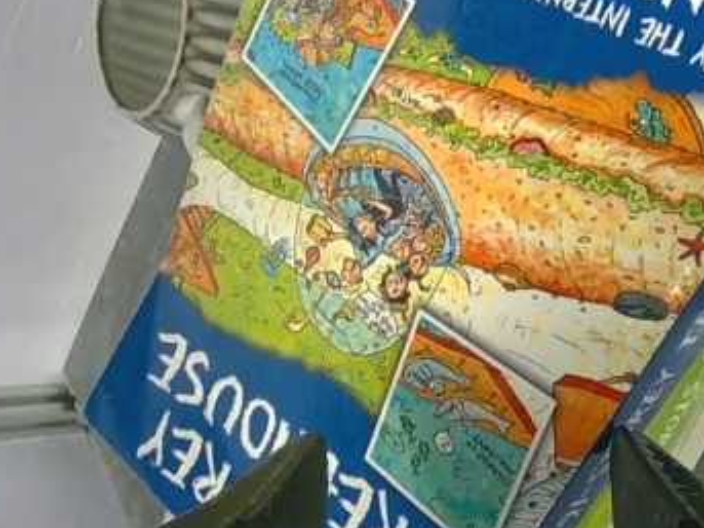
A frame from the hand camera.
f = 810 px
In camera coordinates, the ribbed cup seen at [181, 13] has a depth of 35.5 centimeters.
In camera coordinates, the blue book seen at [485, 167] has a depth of 15.7 centimeters.
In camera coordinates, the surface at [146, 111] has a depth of 37.6 centimeters.
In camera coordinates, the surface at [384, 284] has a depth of 17.6 centimeters.
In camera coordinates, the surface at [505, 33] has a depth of 15.5 centimeters.
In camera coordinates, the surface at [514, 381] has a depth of 15.1 centimeters.
